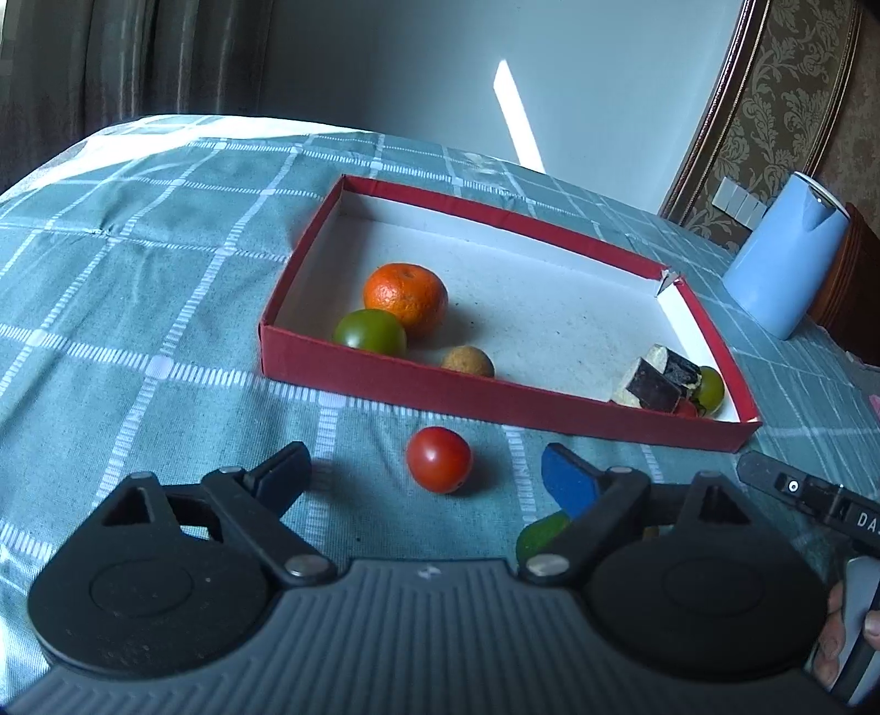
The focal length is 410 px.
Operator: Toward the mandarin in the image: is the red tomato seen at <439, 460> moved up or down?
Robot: up
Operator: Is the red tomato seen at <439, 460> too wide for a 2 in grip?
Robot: no
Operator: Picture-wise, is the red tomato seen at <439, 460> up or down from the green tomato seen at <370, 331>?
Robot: down
